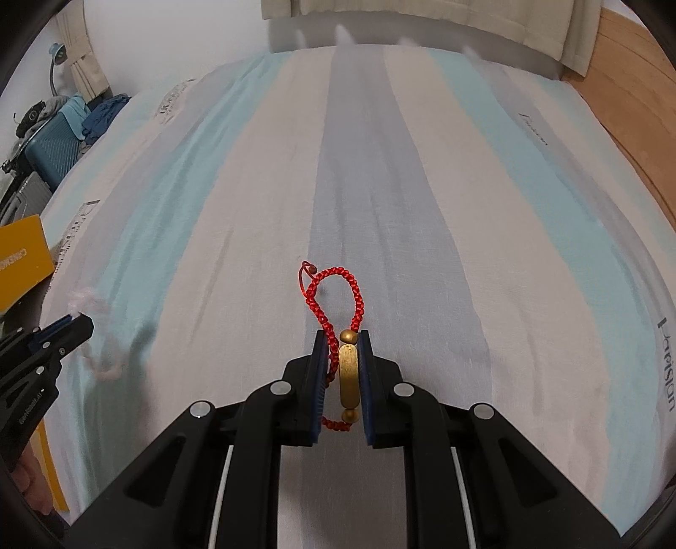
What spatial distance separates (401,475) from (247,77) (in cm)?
88.5

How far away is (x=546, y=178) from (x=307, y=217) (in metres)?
0.386

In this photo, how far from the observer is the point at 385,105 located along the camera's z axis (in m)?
0.418

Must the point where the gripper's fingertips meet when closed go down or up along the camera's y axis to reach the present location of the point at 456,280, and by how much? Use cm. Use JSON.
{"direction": "up", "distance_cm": 3.2}

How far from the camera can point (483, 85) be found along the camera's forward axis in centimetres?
50.4

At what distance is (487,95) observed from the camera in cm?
47.7

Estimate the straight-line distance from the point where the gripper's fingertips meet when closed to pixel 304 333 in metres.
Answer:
0.074

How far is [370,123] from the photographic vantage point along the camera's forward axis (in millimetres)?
379

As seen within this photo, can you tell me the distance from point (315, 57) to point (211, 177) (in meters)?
0.592

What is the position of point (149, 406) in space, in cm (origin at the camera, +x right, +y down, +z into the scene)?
(-17.0, 11.4, 15.7)

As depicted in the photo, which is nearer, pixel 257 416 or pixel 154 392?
pixel 257 416

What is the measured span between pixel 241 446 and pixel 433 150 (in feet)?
1.288

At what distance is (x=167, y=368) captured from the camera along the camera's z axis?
0.581ft

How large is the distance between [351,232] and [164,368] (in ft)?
0.712

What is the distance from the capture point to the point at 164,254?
248 millimetres

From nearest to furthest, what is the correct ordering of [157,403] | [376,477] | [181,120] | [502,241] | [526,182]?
[376,477]
[157,403]
[502,241]
[526,182]
[181,120]

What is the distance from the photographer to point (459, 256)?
0.231 meters

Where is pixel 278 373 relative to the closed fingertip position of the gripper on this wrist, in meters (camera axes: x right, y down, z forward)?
(-0.051, 0.035, 0.049)

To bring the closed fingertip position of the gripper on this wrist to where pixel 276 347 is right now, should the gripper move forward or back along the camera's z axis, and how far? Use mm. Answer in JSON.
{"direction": "forward", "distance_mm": 60}

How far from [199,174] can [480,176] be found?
0.406 m

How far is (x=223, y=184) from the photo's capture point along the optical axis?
307 millimetres

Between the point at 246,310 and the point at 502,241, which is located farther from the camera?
the point at 502,241

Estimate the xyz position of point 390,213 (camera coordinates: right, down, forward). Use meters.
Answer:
(0.047, -0.065, 0.264)

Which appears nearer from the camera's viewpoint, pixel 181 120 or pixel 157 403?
pixel 157 403

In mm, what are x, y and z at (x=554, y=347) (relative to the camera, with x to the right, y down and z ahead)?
(191, 66, 174)

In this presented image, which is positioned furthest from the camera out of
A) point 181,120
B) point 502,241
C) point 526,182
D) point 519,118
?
point 181,120

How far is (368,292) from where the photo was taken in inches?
8.37
